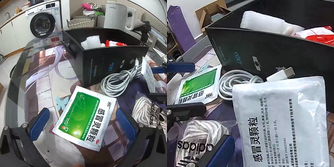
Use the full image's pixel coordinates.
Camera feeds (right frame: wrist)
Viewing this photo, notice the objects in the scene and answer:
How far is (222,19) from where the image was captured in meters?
0.18

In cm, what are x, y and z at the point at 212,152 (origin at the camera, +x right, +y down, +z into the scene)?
(-2.9, 4.6, 8.7)

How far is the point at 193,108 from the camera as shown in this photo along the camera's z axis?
0.514 ft

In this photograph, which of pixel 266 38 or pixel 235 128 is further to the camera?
pixel 235 128

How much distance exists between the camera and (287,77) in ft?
0.37

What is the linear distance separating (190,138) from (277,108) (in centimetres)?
9.1

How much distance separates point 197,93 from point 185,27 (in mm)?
1117

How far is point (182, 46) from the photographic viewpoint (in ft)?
3.70

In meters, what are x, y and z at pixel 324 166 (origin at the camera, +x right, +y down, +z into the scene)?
(0.050, 0.060, 0.078)

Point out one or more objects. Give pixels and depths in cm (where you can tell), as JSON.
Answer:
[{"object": "white cable", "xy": [238, 82]}, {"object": "red-and-white packet", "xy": [328, 39], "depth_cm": 12.8}, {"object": "silver sachet", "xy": [283, 129], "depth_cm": 9.3}]

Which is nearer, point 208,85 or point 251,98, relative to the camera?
point 251,98

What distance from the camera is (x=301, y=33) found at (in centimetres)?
14.7

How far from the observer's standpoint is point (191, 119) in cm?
17.1

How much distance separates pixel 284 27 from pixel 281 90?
0.11 meters

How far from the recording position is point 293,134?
90mm

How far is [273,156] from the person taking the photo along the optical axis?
3.69 inches

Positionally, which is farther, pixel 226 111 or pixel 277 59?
pixel 226 111

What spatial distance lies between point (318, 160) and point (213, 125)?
98 millimetres
